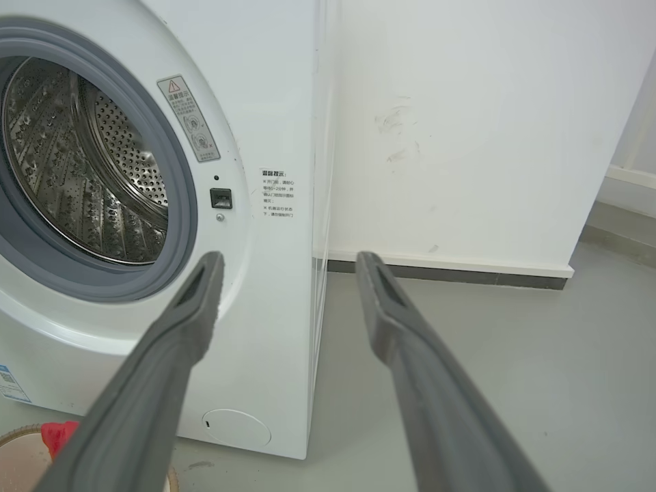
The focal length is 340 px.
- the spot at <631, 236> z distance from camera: 1.226 m
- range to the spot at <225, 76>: 0.266 m
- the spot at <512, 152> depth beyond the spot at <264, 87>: 0.588 m
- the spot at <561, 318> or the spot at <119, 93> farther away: The spot at <561, 318>
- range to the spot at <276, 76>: 0.265 m
